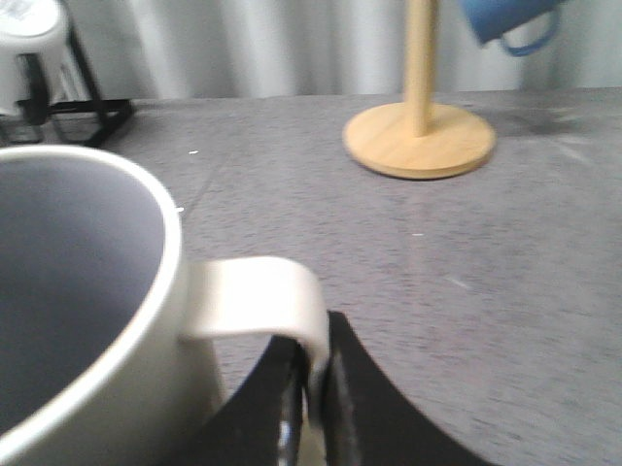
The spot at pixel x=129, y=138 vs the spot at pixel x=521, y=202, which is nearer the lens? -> The spot at pixel x=521, y=202.
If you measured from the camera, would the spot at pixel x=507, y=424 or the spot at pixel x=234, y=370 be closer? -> The spot at pixel x=507, y=424.
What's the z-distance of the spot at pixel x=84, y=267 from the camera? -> 11.8 cm.
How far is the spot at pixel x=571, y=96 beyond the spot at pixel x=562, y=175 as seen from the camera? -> 11.5 cm.
